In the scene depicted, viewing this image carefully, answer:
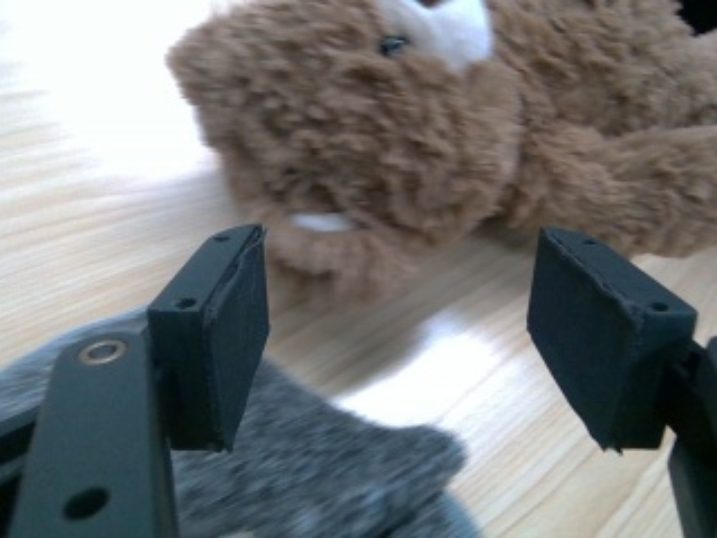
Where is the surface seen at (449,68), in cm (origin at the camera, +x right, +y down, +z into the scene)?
(3.2, -7.0, 16.9)

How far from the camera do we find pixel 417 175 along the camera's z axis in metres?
0.169

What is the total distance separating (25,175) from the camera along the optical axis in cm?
24.4

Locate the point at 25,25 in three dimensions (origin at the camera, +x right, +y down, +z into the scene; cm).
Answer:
(-22.4, -16.4, 33.0)

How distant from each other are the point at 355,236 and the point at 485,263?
10.1 centimetres

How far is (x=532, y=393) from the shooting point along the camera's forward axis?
20.6cm

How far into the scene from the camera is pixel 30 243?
219 mm

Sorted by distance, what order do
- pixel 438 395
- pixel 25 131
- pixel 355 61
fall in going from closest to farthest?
pixel 355 61
pixel 438 395
pixel 25 131

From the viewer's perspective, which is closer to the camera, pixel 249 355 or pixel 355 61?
pixel 249 355

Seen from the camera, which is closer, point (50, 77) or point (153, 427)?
point (153, 427)

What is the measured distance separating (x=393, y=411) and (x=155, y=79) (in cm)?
25.7

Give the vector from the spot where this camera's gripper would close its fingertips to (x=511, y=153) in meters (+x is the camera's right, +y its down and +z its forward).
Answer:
(0.050, -0.038, 0.072)

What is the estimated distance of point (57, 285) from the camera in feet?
0.680

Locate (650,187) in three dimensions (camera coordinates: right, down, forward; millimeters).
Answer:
(118, -33, 193)

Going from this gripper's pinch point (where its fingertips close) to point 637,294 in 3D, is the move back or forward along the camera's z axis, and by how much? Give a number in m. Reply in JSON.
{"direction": "back", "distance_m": 0.031}

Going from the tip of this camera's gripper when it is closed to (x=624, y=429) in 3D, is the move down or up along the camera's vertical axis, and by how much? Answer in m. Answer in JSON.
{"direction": "down", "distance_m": 0.031}

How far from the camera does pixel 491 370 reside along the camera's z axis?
0.210 m

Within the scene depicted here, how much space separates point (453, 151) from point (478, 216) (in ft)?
0.089

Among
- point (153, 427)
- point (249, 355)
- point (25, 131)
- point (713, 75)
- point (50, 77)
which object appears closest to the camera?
point (153, 427)

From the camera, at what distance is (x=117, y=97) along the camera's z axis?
0.294 m

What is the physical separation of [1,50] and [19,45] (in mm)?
11

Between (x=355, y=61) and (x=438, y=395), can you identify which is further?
(x=438, y=395)

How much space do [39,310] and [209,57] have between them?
122 millimetres

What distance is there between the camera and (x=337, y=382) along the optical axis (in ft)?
0.647

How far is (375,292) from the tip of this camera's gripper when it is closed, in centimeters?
7.1

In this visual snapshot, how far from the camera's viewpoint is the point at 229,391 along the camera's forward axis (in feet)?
0.273

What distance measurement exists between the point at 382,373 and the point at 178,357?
0.136 meters
